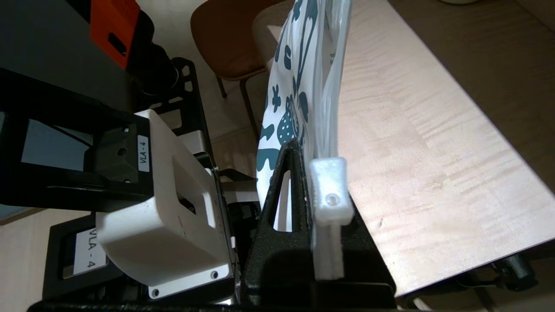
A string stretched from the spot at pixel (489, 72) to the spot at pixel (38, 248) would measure 1837mm.
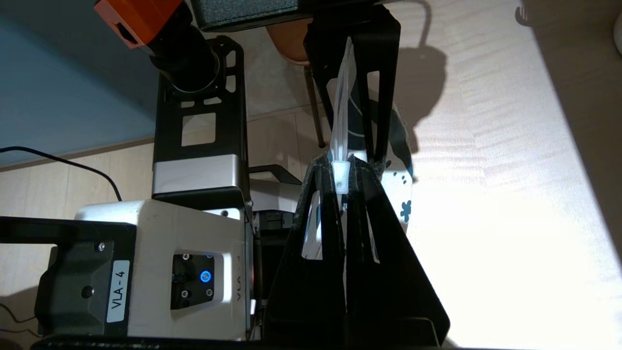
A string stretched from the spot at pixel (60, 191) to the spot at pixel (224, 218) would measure 1520mm.
